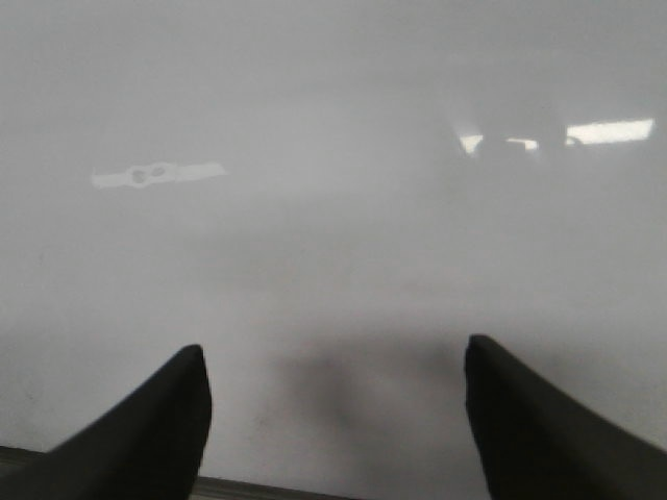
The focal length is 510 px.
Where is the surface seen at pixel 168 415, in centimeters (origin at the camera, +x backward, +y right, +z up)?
(-8.8, -2.9, -3.0)

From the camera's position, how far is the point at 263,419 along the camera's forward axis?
20.8cm

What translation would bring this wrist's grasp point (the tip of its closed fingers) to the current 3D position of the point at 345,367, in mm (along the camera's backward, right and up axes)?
(-73, 2, -16)

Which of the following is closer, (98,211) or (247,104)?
(247,104)

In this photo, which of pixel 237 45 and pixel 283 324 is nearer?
pixel 237 45

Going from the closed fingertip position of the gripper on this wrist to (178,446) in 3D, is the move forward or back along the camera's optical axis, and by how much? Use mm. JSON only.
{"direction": "back", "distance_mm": 25}

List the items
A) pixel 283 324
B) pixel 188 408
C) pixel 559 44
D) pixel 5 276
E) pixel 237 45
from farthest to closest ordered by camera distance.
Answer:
pixel 5 276
pixel 283 324
pixel 237 45
pixel 559 44
pixel 188 408

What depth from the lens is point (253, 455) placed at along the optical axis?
0.215 meters

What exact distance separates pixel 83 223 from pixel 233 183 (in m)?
0.072

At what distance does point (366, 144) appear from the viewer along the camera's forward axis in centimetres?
16.1

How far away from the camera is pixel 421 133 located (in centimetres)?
15.5

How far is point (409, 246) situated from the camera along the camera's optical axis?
166mm

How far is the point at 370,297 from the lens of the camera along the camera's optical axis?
175 millimetres

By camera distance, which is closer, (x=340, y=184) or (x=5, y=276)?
(x=340, y=184)

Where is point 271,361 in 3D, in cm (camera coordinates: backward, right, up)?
(-19.8, -2.6, -4.8)

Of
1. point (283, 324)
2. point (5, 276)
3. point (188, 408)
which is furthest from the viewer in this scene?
point (5, 276)

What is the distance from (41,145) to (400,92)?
144 millimetres

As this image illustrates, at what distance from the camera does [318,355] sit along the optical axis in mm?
191

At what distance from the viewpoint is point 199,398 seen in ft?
0.339

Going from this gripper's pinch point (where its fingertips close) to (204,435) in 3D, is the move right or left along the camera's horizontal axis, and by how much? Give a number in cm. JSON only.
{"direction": "left", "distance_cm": 2.9}

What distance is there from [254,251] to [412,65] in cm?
8.3

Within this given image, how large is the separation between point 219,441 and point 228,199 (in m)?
0.107

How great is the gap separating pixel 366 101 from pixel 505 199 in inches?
2.05

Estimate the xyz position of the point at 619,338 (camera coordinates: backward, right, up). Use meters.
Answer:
(-0.157, 0.086, -0.030)

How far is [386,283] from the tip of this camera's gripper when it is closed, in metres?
0.060

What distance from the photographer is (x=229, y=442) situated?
217 mm

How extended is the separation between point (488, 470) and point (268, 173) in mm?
112
